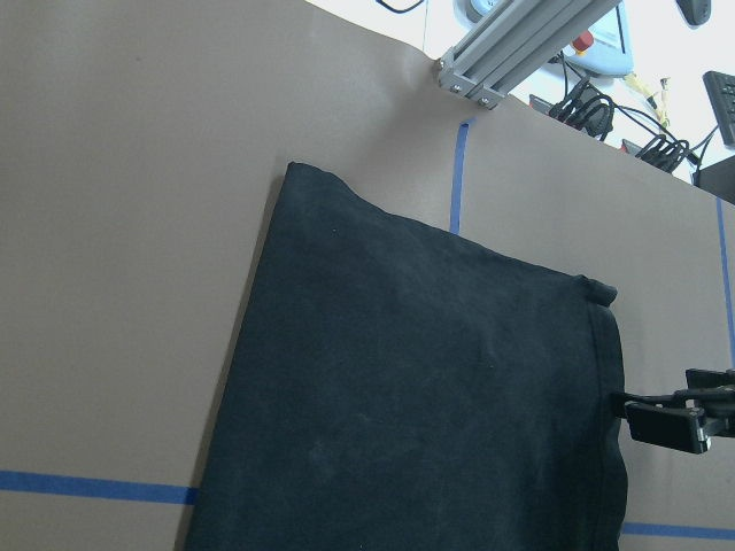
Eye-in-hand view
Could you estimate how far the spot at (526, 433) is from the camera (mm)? 448 millimetres.
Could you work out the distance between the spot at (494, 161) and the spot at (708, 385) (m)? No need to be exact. 0.27 metres.
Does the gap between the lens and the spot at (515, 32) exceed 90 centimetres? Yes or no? No.
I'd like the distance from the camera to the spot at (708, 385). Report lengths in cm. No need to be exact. 45 centimetres.
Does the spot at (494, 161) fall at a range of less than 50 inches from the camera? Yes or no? Yes.
